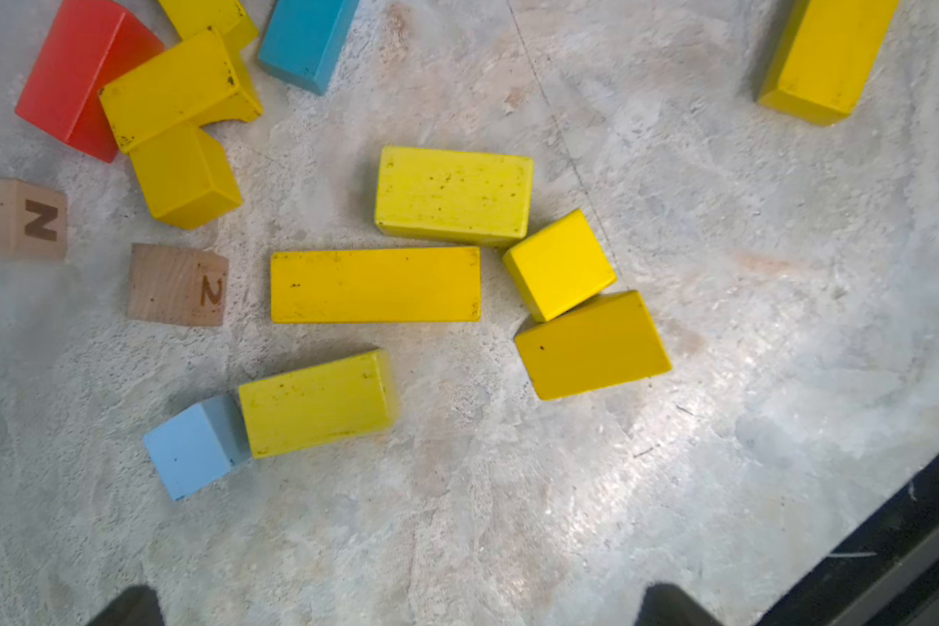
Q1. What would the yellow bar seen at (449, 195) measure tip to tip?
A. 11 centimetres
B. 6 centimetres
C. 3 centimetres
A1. B

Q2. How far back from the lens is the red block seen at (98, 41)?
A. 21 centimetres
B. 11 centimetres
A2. A

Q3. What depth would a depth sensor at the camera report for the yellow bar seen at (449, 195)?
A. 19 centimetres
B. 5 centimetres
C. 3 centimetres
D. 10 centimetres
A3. A

